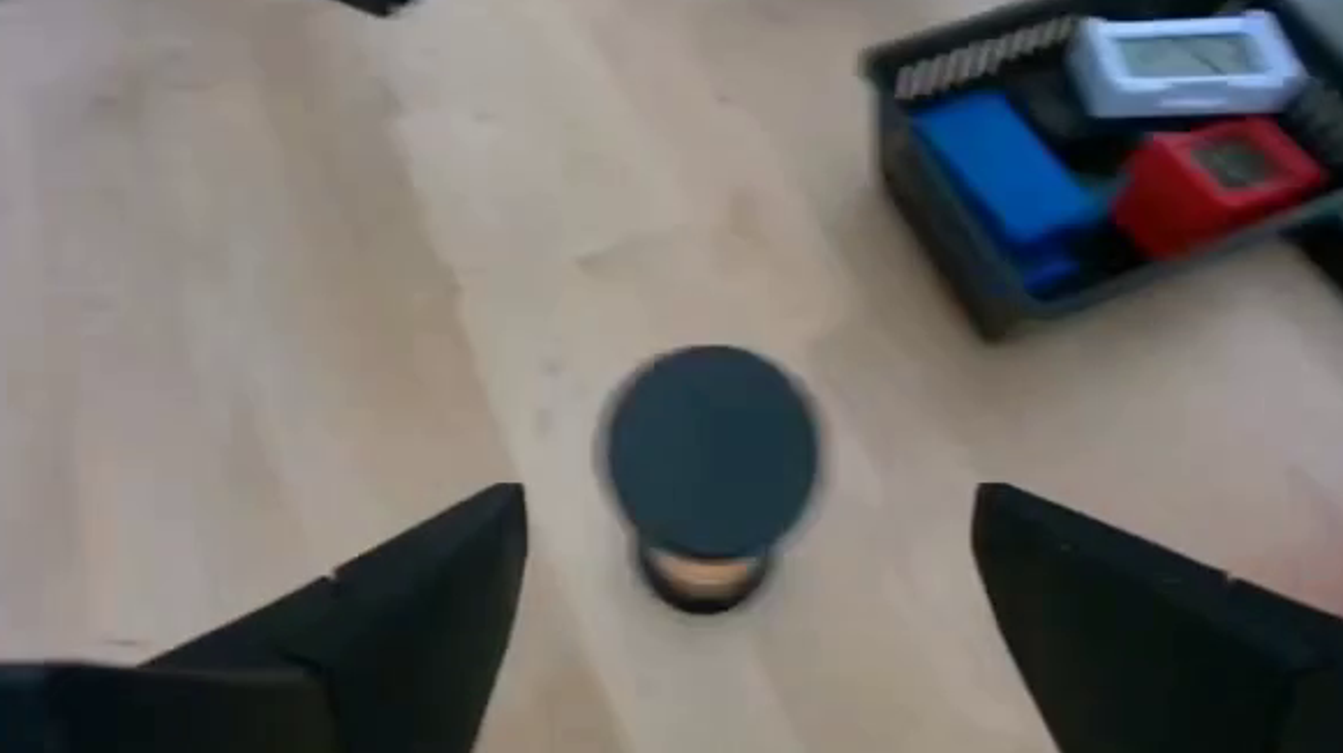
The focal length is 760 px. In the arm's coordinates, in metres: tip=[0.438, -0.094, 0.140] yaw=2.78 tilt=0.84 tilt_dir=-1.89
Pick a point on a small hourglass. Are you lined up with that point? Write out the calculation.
Small hourglass: pixel (713, 474)
Going straight down, the gripper lands at: (740, 574)
Error right in the image ≈ -0.005 m
Error up in the image ≈ 0.018 m
Image right, in the arm's axes = (cos(yaw), sin(yaw)) = (cos(2.78), sin(2.78)) = (-0.935, 0.354)
Image up, in the arm's axes = (-sin(yaw), cos(yaw)) = (-0.354, -0.935)
Move = error right × image right + error up × image up = -0.005 × (-0.935, 0.354) + 0.018 × (-0.354, -0.935) = (-0.002, -0.019) m
Goal = tip + move = (0.438, -0.094) + (-0.002, -0.019) = (0.436, -0.113) m
Length of the move = √((-0.002)² + (-0.019)²) = 0.019 m
Lined up (within 0.02 m)? 0.019 < 0.02, so yes
